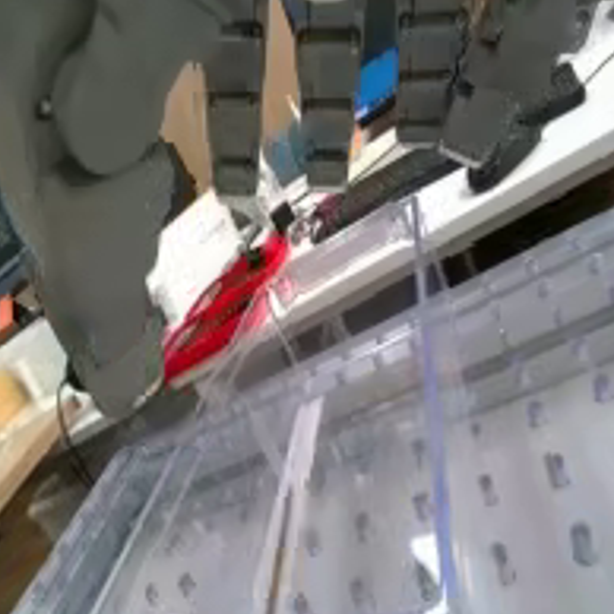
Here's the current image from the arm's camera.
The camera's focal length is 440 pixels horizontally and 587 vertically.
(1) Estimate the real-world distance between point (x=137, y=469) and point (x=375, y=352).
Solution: 208 millimeters
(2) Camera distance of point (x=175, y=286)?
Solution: 1011 millimeters
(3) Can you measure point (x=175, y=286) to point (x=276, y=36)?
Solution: 1833 millimeters
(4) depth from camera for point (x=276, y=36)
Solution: 2446 millimeters
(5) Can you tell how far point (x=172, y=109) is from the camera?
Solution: 2749 millimeters
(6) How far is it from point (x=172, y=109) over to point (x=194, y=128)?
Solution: 181 millimeters
